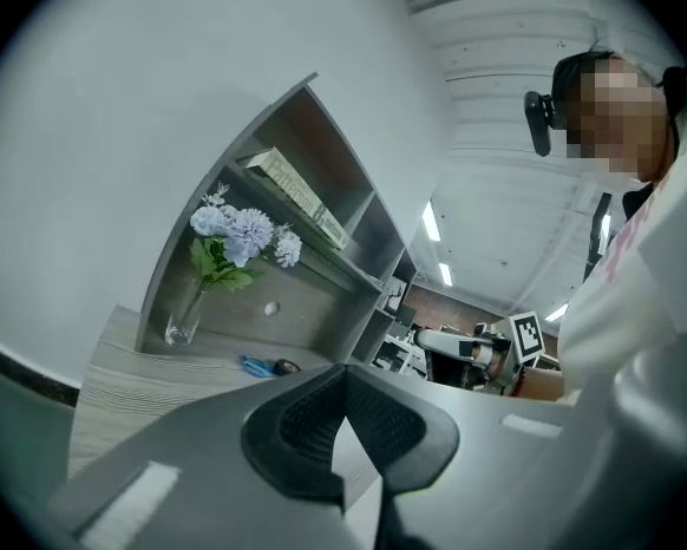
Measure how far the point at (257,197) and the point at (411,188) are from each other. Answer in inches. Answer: ~34.1 in
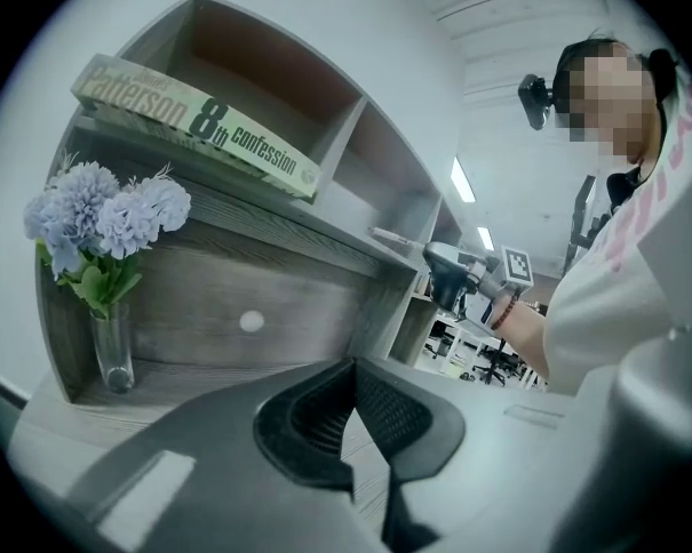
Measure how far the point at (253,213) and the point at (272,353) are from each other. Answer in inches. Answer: ~12.4 in
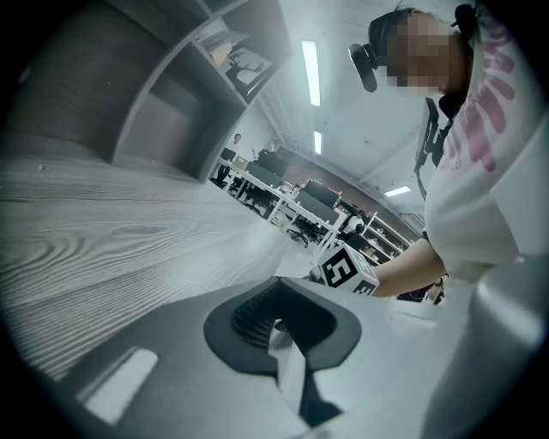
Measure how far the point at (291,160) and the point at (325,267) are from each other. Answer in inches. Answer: ~198.5 in
